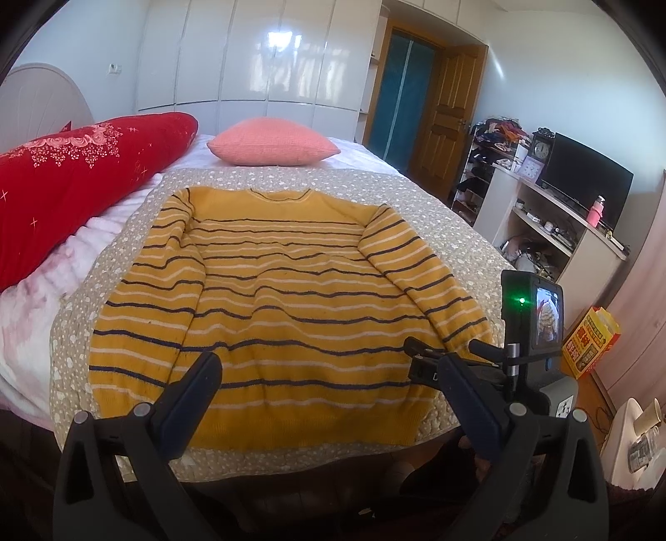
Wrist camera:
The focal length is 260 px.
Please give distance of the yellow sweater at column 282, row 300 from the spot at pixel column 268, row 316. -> 3.9 centimeters
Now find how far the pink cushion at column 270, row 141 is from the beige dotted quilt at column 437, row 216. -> 53.5 centimeters
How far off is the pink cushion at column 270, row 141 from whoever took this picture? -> 68.4 centimeters
